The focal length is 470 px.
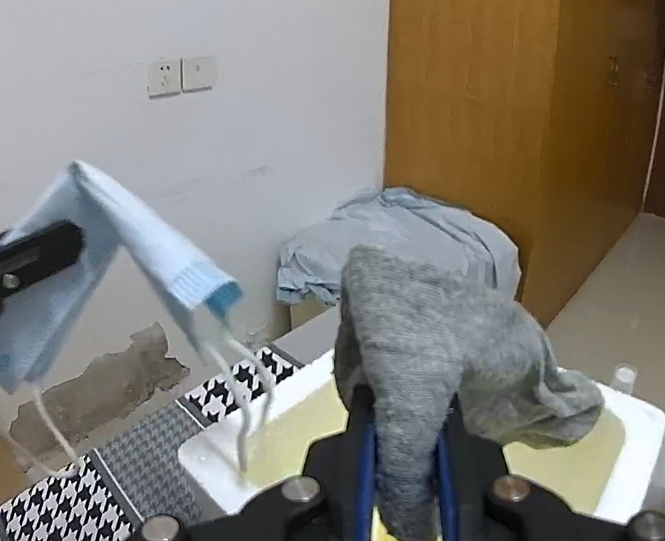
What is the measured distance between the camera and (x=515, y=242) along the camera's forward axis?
1.366 metres

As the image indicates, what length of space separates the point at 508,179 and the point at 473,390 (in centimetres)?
132.3

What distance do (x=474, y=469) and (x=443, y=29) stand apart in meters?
1.461

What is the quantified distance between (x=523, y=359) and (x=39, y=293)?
0.582 feet

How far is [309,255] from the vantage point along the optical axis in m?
1.318

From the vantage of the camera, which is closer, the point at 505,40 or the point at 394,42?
the point at 505,40

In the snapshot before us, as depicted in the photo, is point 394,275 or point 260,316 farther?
point 260,316

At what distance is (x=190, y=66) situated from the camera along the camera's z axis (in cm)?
100.5

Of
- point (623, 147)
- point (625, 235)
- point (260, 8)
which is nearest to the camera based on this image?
point (260, 8)

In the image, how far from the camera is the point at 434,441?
94mm

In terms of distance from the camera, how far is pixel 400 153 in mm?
1573

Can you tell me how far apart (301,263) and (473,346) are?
47.89 inches

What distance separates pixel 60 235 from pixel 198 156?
1024 millimetres

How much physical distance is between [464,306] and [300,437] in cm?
14.2

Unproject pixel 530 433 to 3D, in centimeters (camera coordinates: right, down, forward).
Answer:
(5.8, 4.9, 12.4)

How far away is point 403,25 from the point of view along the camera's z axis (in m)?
1.371

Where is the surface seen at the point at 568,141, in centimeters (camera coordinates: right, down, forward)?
(75.3, -42.6, 132.1)

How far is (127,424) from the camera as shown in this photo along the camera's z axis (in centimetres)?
117.3

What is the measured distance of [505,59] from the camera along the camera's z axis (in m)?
1.169

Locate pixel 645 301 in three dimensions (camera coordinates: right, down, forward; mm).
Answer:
(1552, 151, 1927)

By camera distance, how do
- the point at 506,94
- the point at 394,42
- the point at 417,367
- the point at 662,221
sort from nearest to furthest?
the point at 417,367 < the point at 506,94 < the point at 394,42 < the point at 662,221

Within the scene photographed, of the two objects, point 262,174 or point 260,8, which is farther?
point 262,174

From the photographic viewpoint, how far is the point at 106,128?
3.013ft
